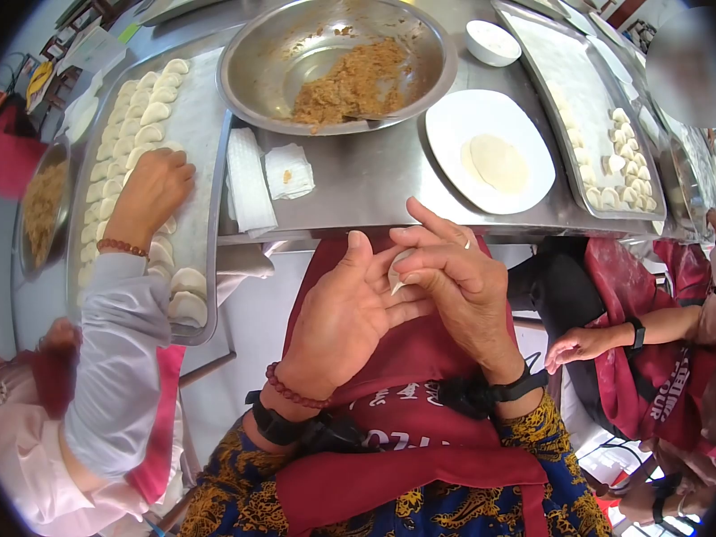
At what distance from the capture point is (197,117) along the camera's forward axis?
0.32 m

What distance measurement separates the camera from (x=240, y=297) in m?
0.88

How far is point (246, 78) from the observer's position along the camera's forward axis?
286 mm

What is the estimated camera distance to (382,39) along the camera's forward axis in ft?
0.99

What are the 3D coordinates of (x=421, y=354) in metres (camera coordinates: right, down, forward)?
(0.077, 0.105, 0.316)

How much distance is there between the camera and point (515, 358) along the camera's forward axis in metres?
0.22

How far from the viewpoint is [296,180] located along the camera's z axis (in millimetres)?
301

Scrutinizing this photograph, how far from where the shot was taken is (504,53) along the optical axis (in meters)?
0.29

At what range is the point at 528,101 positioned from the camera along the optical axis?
1.081 ft

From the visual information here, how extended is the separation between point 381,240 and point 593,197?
0.35 meters

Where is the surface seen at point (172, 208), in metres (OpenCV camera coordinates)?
(-0.198, -0.064, 0.239)

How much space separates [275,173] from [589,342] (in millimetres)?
569

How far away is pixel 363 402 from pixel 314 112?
34.3 cm

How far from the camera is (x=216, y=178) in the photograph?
0.872 feet

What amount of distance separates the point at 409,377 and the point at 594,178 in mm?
429

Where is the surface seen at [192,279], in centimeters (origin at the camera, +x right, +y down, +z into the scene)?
(-19.0, 1.2, 27.6)

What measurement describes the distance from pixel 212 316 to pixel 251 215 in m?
0.12
